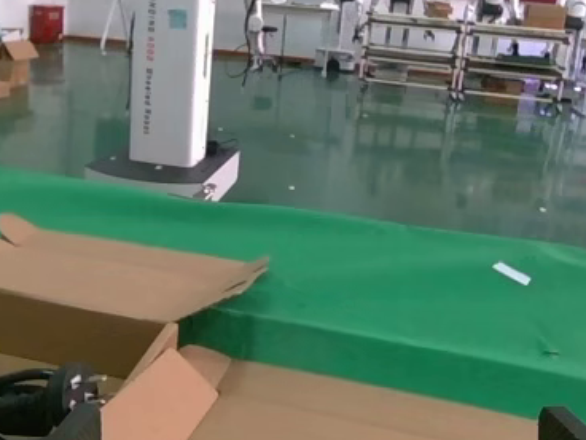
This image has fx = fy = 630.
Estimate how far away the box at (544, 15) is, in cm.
543.8
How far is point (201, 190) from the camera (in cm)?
248.6
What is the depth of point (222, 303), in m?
0.55
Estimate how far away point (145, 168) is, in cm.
258.6
